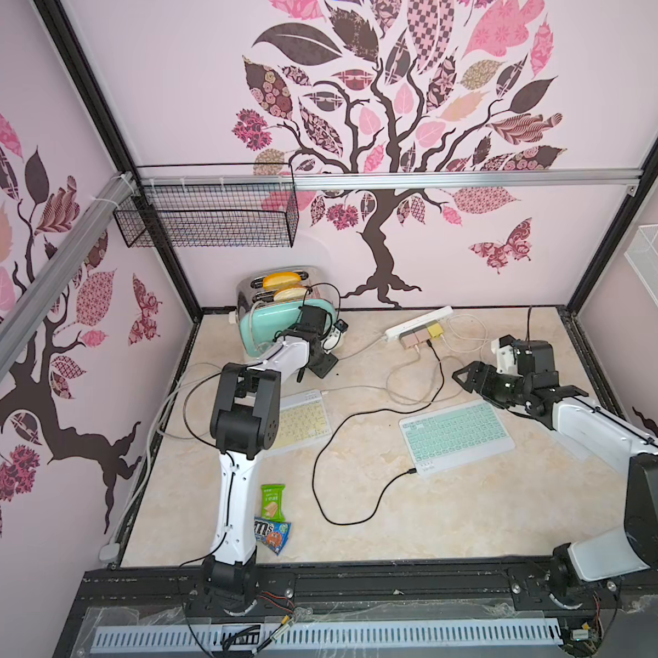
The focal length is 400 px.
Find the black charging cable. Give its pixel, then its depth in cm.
(434, 352), 113.0 cm
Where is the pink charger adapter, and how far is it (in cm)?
(410, 341), 113.1 cm
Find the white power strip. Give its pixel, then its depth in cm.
(392, 335), 113.0 cm
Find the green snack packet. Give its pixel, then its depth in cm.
(273, 497), 86.0 cm
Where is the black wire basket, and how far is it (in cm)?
(242, 205), 95.7 cm
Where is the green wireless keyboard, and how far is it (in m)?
(437, 440), 0.954 m
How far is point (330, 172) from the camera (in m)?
0.950
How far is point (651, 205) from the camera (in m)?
0.957
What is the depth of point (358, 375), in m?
1.085
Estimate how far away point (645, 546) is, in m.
0.464
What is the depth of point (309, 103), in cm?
82.8
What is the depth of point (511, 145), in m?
0.898
